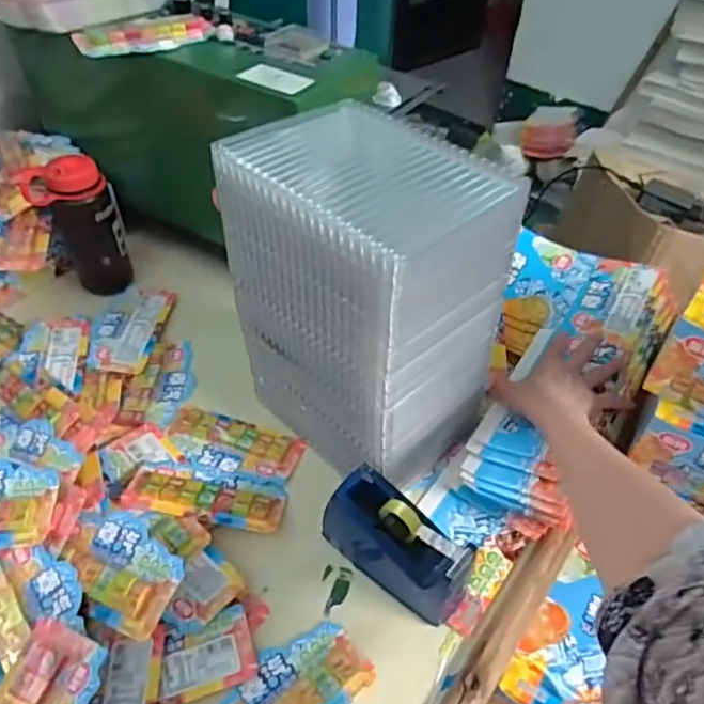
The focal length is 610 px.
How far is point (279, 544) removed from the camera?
0.570 meters

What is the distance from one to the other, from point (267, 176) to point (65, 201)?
14.59 inches

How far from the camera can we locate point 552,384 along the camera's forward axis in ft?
1.823

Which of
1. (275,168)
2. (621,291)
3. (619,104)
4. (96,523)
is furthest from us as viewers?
(619,104)

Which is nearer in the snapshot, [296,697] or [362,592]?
[296,697]

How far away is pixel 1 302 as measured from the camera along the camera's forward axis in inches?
30.02

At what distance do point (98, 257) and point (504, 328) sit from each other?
49.8cm

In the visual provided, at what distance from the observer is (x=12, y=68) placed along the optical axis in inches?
31.12

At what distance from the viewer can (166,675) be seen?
0.477 m

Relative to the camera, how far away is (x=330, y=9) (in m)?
0.793

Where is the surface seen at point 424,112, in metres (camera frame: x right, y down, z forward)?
(0.277, -0.903, 2.332)

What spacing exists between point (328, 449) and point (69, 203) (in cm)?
41.4

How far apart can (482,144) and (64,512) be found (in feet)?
6.567

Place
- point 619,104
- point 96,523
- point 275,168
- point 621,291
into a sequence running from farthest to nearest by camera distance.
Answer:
point 619,104, point 621,291, point 96,523, point 275,168

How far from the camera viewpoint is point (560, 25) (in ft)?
6.499

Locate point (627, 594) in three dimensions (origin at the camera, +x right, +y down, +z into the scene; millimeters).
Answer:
(149, 131, 318)

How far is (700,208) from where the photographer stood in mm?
854

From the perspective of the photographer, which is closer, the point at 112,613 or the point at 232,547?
the point at 112,613

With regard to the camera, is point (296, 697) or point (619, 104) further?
point (619, 104)

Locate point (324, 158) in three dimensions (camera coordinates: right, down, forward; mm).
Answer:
(-21, -148, 476)

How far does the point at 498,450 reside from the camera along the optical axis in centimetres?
59.0

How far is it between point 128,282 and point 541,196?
1601 millimetres

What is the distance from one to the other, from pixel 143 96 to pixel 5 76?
168mm
